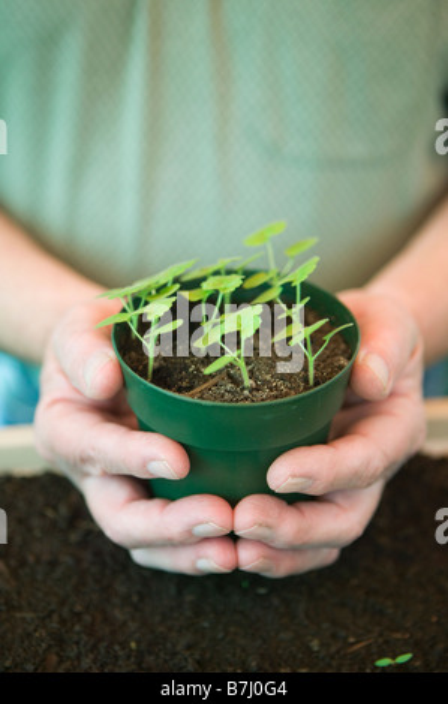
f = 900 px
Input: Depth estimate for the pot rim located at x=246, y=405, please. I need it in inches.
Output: 15.7
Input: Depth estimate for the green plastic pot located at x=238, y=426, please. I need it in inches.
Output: 16.2
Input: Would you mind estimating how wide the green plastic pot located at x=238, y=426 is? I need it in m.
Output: 0.113
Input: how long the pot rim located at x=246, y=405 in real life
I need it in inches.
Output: 3.8
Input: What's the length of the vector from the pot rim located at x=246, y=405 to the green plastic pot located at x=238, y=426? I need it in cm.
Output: 1.6
